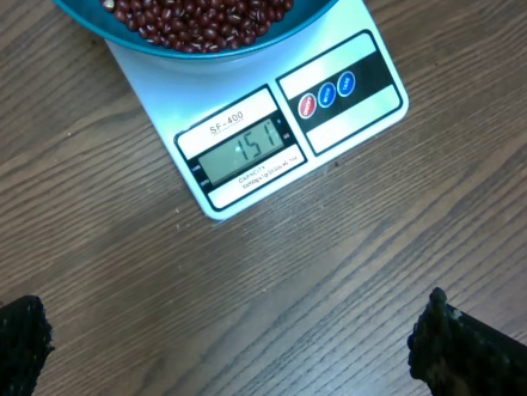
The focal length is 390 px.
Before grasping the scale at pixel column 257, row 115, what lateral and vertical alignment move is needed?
1.2 cm right / 0.3 cm up

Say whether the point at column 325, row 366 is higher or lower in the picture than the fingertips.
lower

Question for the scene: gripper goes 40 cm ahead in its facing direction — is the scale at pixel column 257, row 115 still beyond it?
no

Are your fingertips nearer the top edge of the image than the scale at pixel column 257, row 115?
no

